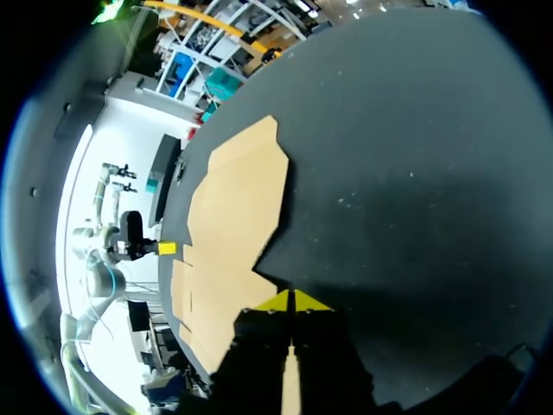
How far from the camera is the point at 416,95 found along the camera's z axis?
8.6 cm

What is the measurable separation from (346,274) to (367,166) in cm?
7.4

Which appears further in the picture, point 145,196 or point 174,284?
point 145,196

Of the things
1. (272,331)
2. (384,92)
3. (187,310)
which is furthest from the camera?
(187,310)

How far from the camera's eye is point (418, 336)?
0.067 meters

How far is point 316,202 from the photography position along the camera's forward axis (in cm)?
13.6

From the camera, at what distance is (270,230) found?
0.154 m

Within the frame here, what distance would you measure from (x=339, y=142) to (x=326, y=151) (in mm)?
14

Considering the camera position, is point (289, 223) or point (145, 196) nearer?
point (289, 223)

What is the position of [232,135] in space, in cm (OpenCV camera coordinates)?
(-10.2, -15.4, 28.3)

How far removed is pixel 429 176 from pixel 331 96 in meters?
0.124

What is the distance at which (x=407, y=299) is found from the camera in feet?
0.260

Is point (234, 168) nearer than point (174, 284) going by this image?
Yes

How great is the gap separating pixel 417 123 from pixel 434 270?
96 millimetres

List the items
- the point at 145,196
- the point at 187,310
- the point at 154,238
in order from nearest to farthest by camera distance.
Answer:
the point at 187,310 < the point at 154,238 < the point at 145,196

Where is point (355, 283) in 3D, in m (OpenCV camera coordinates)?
(0.041, 0.038, 0.103)

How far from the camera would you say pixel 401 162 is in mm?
95

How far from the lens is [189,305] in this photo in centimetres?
28.4

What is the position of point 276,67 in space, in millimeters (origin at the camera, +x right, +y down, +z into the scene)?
(-25, -290, 247)

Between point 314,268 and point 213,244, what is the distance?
165 mm

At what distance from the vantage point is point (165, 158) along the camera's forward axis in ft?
3.603

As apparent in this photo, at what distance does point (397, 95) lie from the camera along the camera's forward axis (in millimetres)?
99

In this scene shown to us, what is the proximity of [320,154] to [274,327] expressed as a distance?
0.129 meters
